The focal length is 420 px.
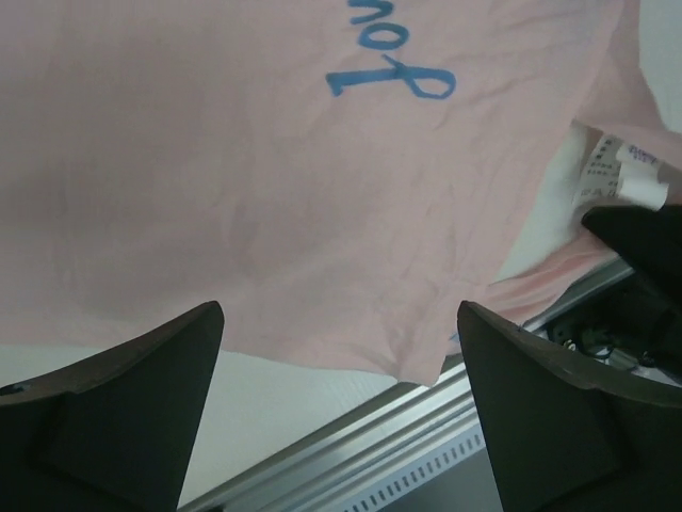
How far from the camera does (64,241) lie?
31.7cm

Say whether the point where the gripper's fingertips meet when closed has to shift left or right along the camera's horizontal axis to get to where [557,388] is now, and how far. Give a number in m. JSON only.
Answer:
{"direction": "right", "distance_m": 0.044}

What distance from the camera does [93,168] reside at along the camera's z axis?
12.05 inches

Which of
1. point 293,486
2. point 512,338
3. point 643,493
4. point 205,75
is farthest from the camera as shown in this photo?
point 293,486

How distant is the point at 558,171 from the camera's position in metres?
0.423

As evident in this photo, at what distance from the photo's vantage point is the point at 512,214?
41.6 centimetres

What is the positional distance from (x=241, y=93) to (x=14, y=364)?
0.287m

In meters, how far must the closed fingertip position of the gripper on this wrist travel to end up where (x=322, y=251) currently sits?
0.218

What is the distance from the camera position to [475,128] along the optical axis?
37.6cm

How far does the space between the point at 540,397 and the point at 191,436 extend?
0.093 meters

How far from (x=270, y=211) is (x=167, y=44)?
0.453 feet

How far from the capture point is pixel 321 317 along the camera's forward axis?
1.277 feet

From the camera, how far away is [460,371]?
0.459m

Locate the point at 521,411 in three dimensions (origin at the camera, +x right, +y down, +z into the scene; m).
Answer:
(0.042, 0.035, 0.099)

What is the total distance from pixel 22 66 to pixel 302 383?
1.103 ft

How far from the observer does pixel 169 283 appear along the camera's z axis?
13.55 inches

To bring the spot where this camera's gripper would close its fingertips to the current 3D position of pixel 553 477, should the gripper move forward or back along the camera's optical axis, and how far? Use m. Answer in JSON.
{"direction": "back", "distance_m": 0.066}

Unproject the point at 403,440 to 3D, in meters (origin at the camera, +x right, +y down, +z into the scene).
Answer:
(0.067, 0.198, 0.465)

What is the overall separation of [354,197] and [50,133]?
231 millimetres

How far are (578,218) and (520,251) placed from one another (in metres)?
0.075

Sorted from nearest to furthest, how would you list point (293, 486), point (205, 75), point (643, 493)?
point (643, 493) → point (205, 75) → point (293, 486)

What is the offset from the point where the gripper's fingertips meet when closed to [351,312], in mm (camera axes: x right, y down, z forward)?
(9, 29, 246)

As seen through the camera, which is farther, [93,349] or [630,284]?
[630,284]

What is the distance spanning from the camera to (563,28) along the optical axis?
37.1 cm

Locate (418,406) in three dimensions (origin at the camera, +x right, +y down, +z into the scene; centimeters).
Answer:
(8.2, 15.8, 45.8)

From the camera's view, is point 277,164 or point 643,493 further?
point 277,164

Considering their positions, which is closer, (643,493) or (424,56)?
(643,493)
